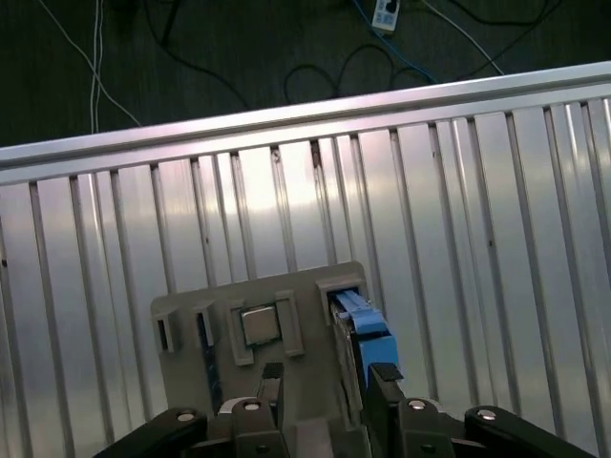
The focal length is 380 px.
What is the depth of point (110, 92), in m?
1.210
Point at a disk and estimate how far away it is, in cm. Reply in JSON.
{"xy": [365, 334], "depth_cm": 21.3}
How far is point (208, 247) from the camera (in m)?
0.374
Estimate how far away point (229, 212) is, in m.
0.372
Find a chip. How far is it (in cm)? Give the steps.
Location: (259, 325)
Opposite edges: (256, 307), (264, 343)
Apparent size = √((264 - 256)² + (343 - 307)²) = 37 px
Actual size ≈ 3.5 cm
Distance from the camera = focal length × actual size / apparent size = 380 × 3.5 / 37 = 35.9 cm
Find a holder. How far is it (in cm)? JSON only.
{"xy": [192, 366], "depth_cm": 35.9}
